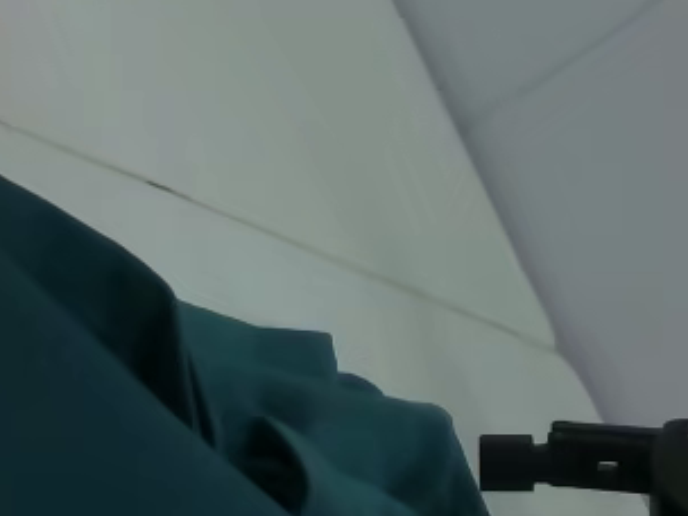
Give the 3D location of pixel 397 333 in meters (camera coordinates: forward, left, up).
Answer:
(0.717, -0.027, -0.039)

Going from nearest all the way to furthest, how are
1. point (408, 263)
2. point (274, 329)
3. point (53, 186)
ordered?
point (53, 186) → point (274, 329) → point (408, 263)

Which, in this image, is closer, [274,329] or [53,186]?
[53,186]

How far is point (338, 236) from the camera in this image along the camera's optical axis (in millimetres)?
720

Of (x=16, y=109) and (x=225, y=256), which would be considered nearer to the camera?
(x=16, y=109)

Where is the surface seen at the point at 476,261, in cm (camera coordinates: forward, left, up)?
(90.8, -8.5, -0.2)

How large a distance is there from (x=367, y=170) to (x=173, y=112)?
0.21m

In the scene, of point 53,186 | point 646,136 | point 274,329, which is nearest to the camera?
point 53,186

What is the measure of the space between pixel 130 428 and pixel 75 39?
269 mm

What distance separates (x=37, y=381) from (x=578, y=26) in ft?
2.38

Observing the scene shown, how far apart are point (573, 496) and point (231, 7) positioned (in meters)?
0.34

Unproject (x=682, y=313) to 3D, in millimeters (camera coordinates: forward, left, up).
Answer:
(943, -222, -37)

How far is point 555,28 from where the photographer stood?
1024 millimetres

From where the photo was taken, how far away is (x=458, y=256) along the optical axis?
2.887ft

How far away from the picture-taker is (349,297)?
69.0 cm

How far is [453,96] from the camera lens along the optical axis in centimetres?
105.7

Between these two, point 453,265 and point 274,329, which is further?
point 453,265

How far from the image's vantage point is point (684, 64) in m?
0.97

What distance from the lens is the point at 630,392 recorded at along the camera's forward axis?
95.2 cm

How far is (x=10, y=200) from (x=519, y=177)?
656 millimetres

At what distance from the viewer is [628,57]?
39.10 inches

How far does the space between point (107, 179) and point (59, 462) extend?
8.00 inches

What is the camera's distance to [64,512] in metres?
0.35
